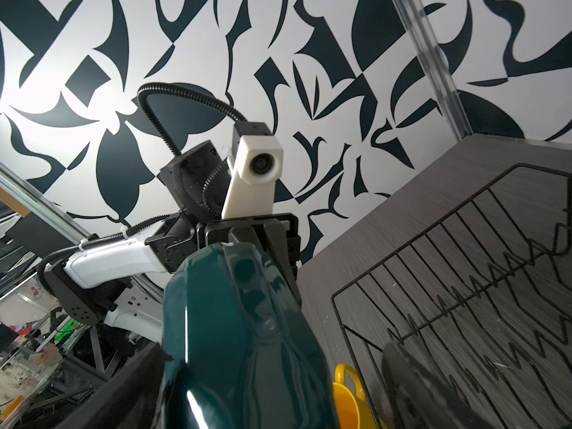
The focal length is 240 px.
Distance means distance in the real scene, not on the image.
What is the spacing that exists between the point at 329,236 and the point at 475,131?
1.575ft

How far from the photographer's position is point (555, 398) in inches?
10.56

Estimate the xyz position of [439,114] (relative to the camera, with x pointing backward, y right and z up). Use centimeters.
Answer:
(-69.8, 42.8, 26.1)

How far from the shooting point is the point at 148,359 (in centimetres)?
8.0

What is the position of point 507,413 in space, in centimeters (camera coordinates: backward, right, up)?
(-28.0, 24.8, -20.9)

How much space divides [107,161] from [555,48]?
0.951 m

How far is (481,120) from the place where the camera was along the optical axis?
636 millimetres

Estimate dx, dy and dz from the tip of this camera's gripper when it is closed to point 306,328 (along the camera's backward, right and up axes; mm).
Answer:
(-12, 15, 4)

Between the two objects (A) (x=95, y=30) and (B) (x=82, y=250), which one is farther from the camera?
(A) (x=95, y=30)

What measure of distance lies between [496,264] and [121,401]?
500mm

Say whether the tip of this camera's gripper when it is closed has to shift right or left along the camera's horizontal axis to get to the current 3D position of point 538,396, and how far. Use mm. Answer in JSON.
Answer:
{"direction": "right", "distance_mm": 282}

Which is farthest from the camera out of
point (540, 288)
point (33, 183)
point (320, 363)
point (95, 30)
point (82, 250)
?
point (33, 183)

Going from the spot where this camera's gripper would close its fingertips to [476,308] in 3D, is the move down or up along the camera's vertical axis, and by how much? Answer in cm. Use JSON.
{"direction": "down", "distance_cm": 8.0}

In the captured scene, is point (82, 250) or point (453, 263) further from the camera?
point (453, 263)

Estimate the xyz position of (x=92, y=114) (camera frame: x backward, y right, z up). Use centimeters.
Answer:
(-58.4, -49.0, 23.7)

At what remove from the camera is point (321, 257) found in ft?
2.317

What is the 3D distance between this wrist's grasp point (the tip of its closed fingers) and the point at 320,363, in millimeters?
21

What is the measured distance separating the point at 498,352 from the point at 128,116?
832 mm

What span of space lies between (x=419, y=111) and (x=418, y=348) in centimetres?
58.1

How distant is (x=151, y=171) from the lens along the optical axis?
65.1 centimetres

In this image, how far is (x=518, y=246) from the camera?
39.5 centimetres

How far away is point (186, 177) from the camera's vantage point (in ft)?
0.840

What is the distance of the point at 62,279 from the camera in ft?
1.255

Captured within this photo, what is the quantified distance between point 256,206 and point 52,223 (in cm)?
75.6

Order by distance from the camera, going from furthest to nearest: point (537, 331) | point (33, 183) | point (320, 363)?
1. point (33, 183)
2. point (537, 331)
3. point (320, 363)

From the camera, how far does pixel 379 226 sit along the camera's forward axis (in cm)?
63.4

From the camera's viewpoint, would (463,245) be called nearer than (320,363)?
No
